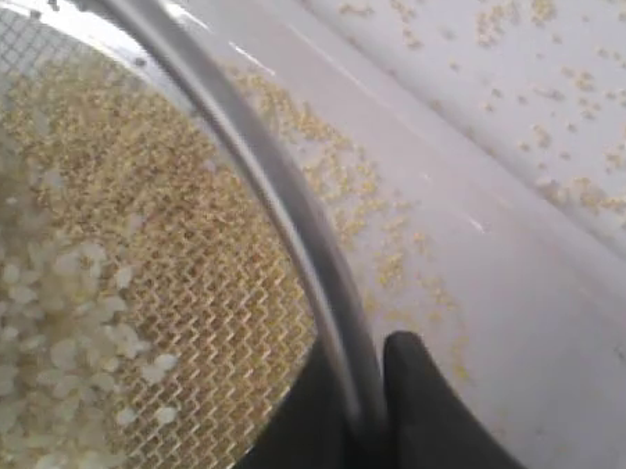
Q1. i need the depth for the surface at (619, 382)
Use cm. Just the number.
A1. 17.2

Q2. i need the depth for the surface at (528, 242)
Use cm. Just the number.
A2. 17.4

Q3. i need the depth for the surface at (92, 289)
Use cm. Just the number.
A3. 14.6

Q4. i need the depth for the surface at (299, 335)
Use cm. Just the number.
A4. 14.4

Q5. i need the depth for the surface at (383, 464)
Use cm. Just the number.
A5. 9.3

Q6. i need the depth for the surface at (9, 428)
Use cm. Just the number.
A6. 14.7

